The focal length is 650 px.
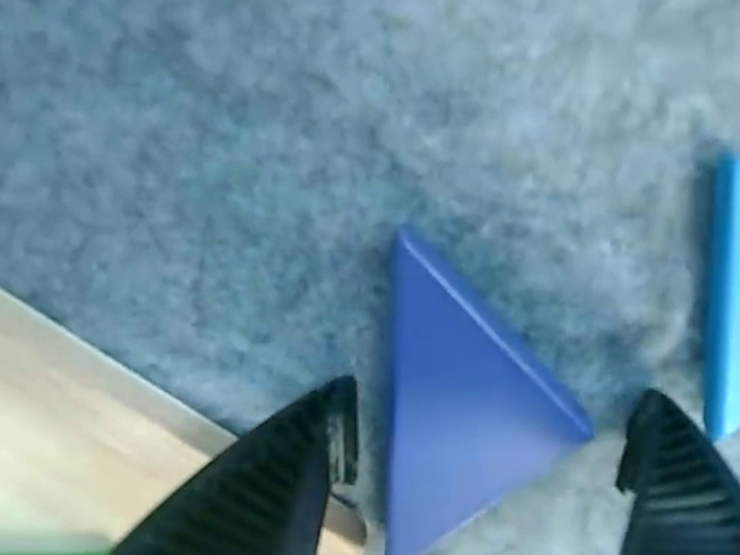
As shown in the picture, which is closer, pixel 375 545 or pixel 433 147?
pixel 433 147

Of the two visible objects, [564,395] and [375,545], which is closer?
[564,395]

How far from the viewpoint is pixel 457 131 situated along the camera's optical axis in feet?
0.332

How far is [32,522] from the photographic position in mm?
131

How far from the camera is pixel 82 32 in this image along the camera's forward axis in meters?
0.101

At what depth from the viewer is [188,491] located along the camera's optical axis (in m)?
0.092

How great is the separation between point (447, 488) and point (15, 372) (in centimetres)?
7.5

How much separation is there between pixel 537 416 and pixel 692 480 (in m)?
0.025

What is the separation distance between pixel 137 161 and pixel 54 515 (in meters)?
0.072

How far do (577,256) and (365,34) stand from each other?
0.160ft

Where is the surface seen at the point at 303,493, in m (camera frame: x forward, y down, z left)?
(0.096, 0.031, 0.010)

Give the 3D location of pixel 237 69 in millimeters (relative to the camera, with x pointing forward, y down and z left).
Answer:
(101, -32, 20)

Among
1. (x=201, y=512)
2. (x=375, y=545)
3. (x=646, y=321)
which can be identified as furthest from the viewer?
(x=375, y=545)

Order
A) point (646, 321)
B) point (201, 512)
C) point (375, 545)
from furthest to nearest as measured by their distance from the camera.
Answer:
1. point (375, 545)
2. point (646, 321)
3. point (201, 512)

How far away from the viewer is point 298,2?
0.097 metres

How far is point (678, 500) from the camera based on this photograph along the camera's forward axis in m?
0.088

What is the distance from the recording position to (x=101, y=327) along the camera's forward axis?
0.387ft

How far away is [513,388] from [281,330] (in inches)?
1.62

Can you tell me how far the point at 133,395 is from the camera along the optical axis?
0.117m

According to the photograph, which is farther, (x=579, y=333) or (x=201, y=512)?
(x=579, y=333)

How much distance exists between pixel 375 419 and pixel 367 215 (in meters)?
0.038

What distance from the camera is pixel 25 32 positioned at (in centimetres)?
10.1

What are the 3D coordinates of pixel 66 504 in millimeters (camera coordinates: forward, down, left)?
(129, 44, 58)
